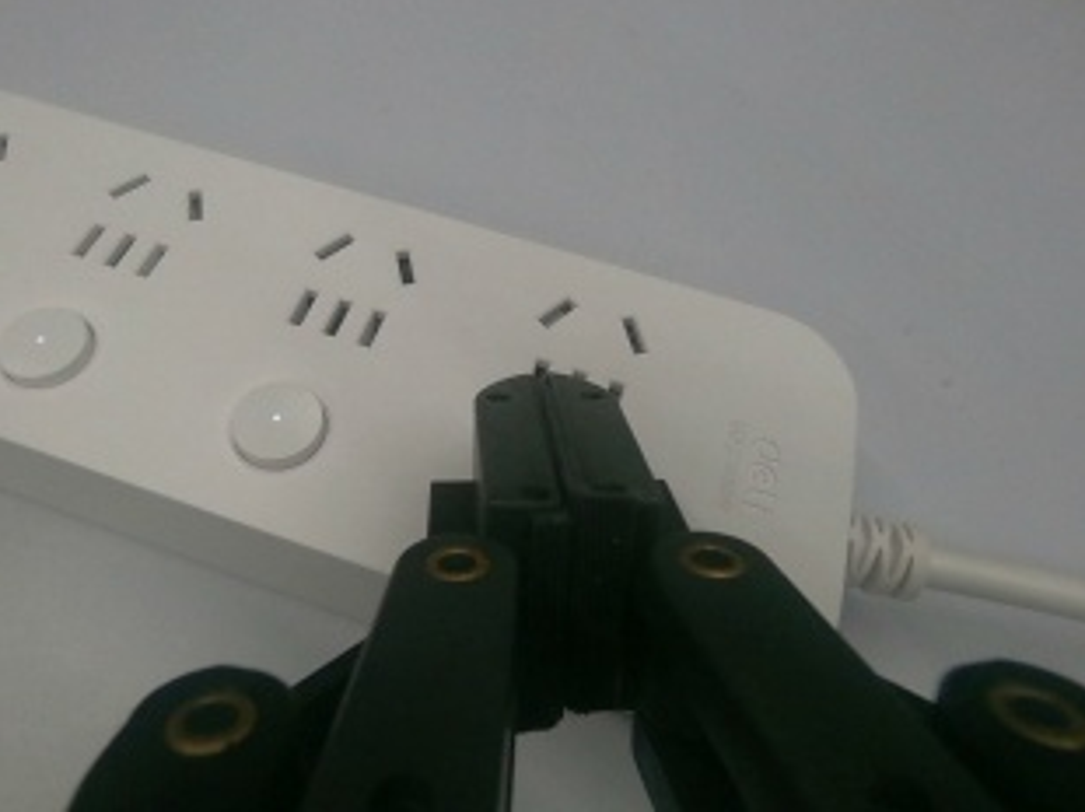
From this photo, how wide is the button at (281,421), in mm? 14 millimeters.
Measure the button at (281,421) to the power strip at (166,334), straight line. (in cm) 2.7 centimeters.
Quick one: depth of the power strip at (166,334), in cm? 12.6 centimeters.
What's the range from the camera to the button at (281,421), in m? 0.117 meters.
